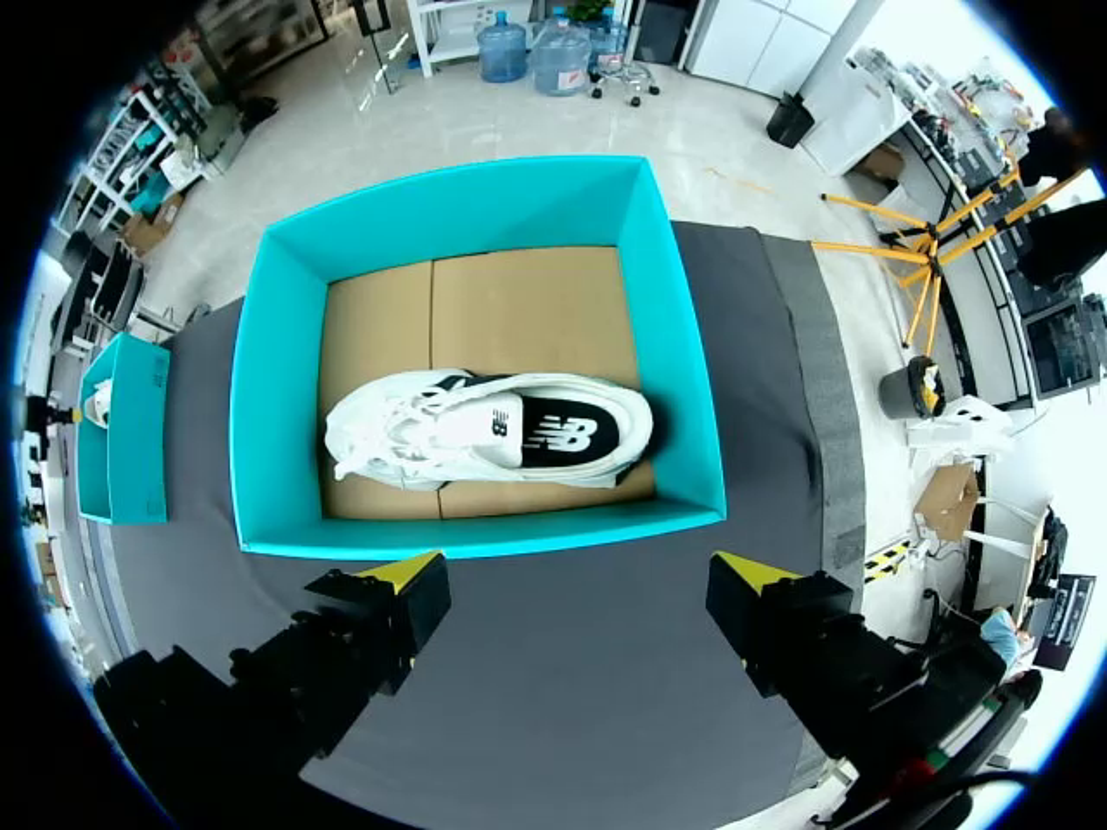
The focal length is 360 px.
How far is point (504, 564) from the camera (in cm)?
33.3
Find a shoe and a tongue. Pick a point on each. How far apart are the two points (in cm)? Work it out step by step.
Shoe: at (412, 431), depth ≈ 25.5 cm
Tongue: at (486, 424), depth ≈ 25.5 cm
Gap in the image plane ≈ 6.0 cm
Depth gap = 25.5 - 25.5 = 0.0 cm
Distance = √(gap in the image plane² + depth gap²) = √(6.0² + 0.0²) = 6.0 cm
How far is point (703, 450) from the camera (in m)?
0.233
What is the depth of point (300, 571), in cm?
30.6
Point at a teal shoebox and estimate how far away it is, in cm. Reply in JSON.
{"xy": [582, 199], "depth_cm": 29.5}
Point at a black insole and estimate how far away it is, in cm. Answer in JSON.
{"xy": [566, 433], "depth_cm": 30.2}
